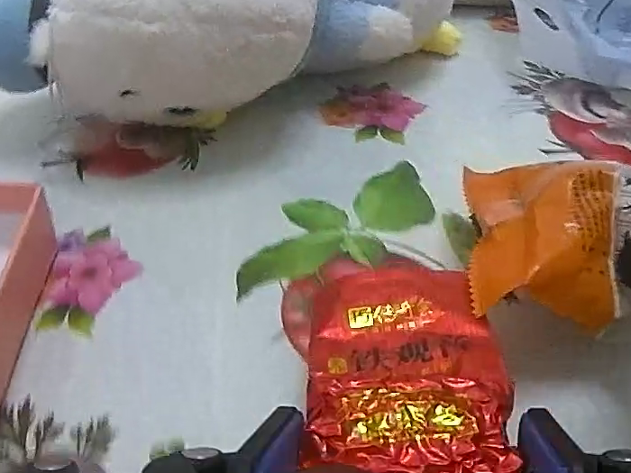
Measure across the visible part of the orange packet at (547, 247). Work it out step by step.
Real size ≈ 4.4 cm
Edges: (471, 247), (616, 247)
Apparent size = 616 - 471 = 145 px
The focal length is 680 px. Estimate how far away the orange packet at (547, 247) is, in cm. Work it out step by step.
Depth = focal length · real size / apparent size = 680 · 4.4 / 145 = 20.6 cm
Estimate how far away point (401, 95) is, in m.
0.366
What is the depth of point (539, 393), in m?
0.234
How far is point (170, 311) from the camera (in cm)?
24.1
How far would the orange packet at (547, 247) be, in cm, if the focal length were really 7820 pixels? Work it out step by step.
Depth = focal length · real size / apparent size = 7820 · 4.4 / 145 = 237.3 cm
